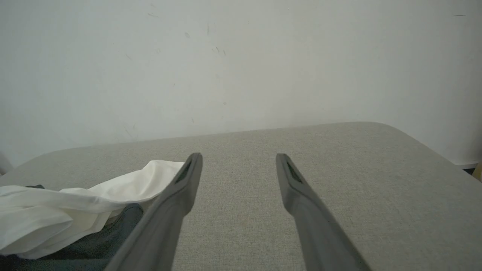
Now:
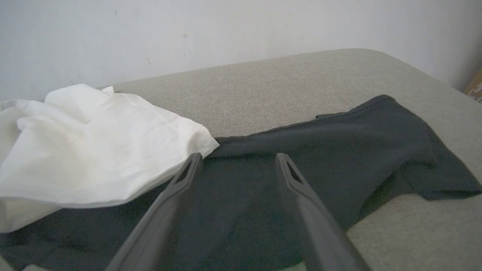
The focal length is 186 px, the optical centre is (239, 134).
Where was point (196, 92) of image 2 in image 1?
[238, 158]
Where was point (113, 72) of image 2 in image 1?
[162, 126]
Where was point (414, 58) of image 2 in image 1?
[427, 127]
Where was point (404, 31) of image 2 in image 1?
[414, 105]
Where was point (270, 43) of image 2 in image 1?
[294, 112]
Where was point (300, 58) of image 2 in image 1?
[320, 130]
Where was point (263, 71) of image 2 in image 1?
[290, 142]
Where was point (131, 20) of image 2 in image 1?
[185, 91]
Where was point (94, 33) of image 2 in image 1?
[155, 98]
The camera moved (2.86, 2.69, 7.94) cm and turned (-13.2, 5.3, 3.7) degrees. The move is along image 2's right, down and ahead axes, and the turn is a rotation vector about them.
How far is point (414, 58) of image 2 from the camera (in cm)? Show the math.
In image 1: (427, 127)
Lens distortion: too large to triangulate
Depth: about 53.5 cm
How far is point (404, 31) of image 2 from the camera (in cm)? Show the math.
In image 1: (414, 105)
Lens distortion: too large to triangulate
Depth: about 48.5 cm
